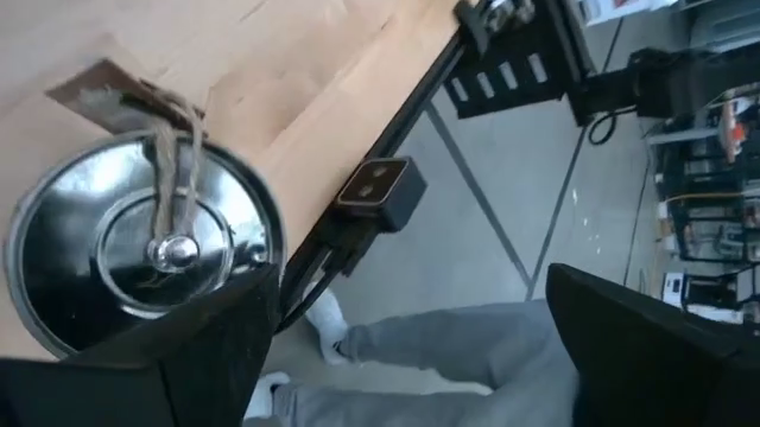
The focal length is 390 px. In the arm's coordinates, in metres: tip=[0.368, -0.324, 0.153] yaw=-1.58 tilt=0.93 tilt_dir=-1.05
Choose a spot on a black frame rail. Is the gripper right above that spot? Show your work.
Black frame rail: pixel (392, 131)
Spot straight below the gripper: (191, 266)
Offset right in the picture ≈ 0.152 m
Offset up in the picture ≈ 0.106 m
Picture right, in the arm's axes = (cos(yaw), sin(yaw)) = (cos(-1.58), sin(-1.58)) = (-0.009, -1.000)
Picture up, in the arm's axes = (-sin(yaw), cos(yaw)) = (1.000, -0.009)
Move = offset right × picture right + offset up × picture up = 0.152 × (-0.009, -1.000) + 0.106 × (1.000, -0.009) = (0.105, -0.153) m
Target = tip + move = (0.368, -0.324) + (0.105, -0.153) = (0.473, -0.477) m
Length of the move = √(0.105² + (-0.153)²) = 0.186 m
Lined up (within 0.02 m)? 0.186 ≥ 0.02, so no
